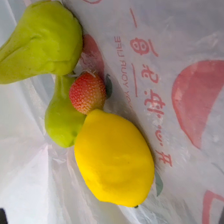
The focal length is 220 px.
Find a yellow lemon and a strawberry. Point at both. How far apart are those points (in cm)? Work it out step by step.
Yellow lemon: pixel (113, 157), depth ≈ 18.0 cm
Strawberry: pixel (87, 93), depth ≈ 20.8 cm
Gap in the image plane ≈ 5.5 cm
Depth gap = 20.8 − 18.0 = 2.8 cm
Total distance = √(gap in the image plane² + depth gap²) = √(5.5² + 2.8²) = 6.2 cm
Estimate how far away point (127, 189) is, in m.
0.184
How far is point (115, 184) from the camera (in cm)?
18.1
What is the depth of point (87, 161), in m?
0.185
